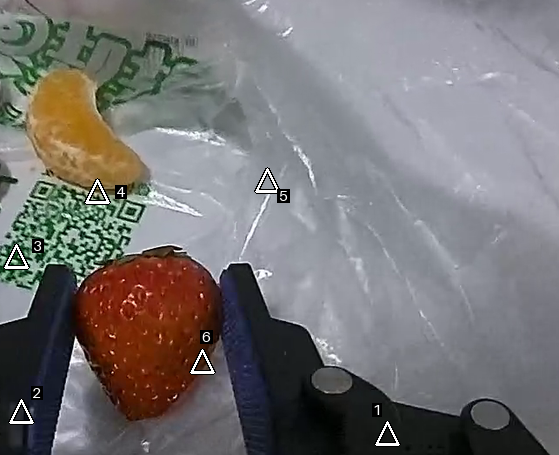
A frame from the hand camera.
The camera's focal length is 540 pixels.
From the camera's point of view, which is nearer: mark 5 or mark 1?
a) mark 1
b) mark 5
a) mark 1
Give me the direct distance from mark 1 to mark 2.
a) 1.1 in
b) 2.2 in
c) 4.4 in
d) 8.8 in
b) 2.2 in
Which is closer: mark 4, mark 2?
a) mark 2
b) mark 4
a) mark 2
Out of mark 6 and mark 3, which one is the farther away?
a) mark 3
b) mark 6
a) mark 3
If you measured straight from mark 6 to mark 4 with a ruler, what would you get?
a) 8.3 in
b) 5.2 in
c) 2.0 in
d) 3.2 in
d) 3.2 in
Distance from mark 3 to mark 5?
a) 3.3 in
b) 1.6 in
a) 3.3 in
